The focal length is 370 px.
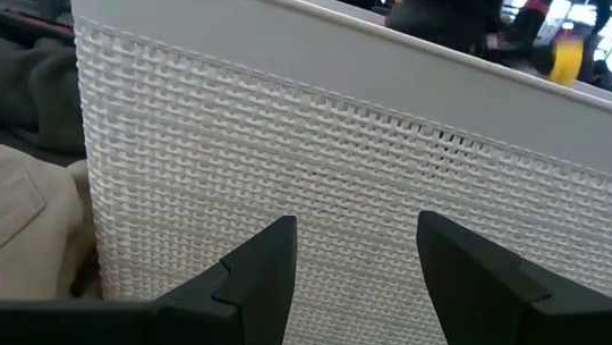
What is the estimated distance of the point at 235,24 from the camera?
11.5 centimetres

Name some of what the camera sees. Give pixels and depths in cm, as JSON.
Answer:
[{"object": "tan garment", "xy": [8, 223], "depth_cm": 14.2}]

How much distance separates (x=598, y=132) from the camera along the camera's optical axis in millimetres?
124

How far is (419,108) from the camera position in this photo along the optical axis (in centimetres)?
12.5

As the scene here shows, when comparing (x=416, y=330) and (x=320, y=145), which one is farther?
(x=416, y=330)

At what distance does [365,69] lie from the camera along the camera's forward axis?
0.393ft

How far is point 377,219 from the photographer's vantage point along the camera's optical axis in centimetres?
15.1

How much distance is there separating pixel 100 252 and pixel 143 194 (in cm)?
4.4

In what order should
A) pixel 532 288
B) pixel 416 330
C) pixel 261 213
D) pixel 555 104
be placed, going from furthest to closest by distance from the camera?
pixel 416 330 → pixel 261 213 → pixel 555 104 → pixel 532 288

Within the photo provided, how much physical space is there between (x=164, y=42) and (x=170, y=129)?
3.1 cm

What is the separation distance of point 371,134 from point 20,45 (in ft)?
1.42

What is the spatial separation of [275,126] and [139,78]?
0.05 meters

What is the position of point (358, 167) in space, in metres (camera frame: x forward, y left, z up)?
(0.139, -0.020, 0.002)

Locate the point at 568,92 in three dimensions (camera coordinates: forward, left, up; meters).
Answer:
(0.117, -0.087, 0.027)

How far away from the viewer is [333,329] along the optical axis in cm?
19.0

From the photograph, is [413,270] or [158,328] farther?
[413,270]

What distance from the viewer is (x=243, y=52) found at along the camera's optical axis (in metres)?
0.12

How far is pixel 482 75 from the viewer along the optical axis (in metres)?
0.12
